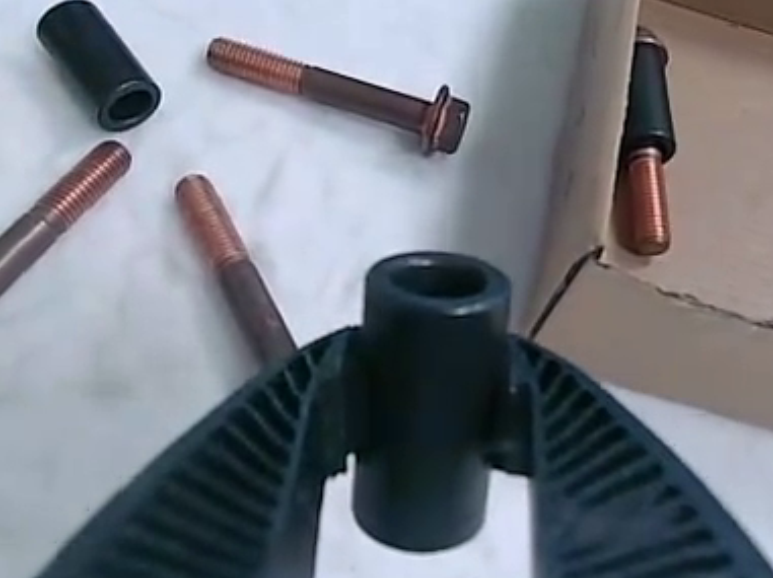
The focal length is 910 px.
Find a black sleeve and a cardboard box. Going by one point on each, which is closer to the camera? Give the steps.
Black sleeve: pixel (433, 412), depth ≈ 12.3 cm
Cardboard box: pixel (769, 364), depth ≈ 20.6 cm
Depths: 12.3 < 20.6
Answer: black sleeve
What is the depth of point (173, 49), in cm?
26.2
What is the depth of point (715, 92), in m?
0.298
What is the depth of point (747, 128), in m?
0.292
